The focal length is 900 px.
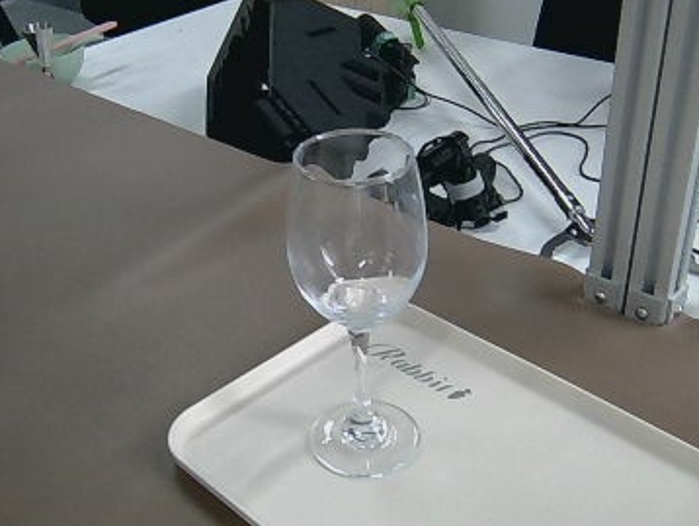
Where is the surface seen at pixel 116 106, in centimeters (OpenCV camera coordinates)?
(-27.9, -18.6, 107.7)

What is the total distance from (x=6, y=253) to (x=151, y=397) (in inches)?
10.47

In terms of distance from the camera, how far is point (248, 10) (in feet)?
3.651

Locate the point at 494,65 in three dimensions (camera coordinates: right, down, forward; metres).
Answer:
(0.225, -0.306, 1.435)

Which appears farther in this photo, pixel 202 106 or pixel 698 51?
pixel 202 106

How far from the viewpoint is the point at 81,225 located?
0.828 m

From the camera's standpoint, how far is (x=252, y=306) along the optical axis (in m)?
0.704

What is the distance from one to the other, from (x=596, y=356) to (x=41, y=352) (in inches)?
15.84

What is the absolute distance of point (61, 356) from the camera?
25.91 inches

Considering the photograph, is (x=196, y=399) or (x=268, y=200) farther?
(x=268, y=200)

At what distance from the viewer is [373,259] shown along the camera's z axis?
46.7 centimetres

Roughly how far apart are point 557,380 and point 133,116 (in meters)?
0.643

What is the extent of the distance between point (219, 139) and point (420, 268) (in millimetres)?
589

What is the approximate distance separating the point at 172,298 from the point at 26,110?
0.485m

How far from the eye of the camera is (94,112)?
106.8 cm

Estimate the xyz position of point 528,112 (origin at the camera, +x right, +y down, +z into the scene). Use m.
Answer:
(0.247, -0.208, 1.280)

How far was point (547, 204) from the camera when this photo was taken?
1044 mm

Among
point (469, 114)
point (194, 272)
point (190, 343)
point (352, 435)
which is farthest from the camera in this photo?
point (469, 114)

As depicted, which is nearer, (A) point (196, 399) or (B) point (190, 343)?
(A) point (196, 399)

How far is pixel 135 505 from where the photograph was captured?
1.735 ft

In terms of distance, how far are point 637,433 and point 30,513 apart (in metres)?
0.372

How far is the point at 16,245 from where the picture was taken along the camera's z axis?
0.802 metres

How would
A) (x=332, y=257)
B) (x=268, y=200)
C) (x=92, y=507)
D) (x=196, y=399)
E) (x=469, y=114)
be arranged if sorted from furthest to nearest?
1. (x=469, y=114)
2. (x=268, y=200)
3. (x=196, y=399)
4. (x=92, y=507)
5. (x=332, y=257)
